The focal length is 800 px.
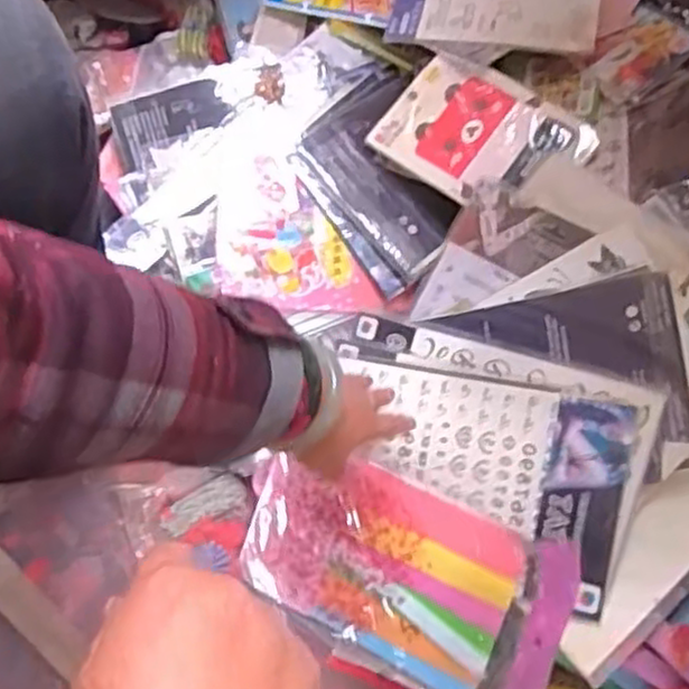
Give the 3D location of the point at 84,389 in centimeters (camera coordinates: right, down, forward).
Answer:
(-10.5, 1.8, 33.0)

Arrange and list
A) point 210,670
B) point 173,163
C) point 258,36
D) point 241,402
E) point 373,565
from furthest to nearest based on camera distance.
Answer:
1. point 258,36
2. point 173,163
3. point 373,565
4. point 241,402
5. point 210,670

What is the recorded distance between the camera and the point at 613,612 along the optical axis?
57.7 cm

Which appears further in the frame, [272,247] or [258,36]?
[258,36]

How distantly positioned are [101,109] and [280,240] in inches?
9.65

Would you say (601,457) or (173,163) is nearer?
(601,457)

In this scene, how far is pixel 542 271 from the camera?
660mm

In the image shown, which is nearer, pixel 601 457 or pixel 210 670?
pixel 210 670

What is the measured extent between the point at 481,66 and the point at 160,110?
0.30m

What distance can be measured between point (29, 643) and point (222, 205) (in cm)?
42.3

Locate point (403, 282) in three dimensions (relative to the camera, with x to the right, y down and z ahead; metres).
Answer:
(0.055, -0.056, 0.726)

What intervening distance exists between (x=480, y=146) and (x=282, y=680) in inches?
21.88

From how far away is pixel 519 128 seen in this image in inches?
27.91

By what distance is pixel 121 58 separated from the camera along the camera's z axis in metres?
0.82

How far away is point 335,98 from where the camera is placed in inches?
30.29

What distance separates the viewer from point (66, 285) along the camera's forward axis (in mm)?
322

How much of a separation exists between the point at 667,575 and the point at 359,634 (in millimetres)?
254

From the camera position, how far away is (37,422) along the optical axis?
31.9 cm

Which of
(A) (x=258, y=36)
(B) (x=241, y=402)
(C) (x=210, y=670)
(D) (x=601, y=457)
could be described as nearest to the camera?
(C) (x=210, y=670)

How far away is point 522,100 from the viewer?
28.14 inches

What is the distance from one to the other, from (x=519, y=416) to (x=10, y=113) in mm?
431

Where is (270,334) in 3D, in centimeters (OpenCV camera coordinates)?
(-4.0, -0.6, 43.8)

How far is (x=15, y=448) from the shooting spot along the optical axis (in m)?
0.32
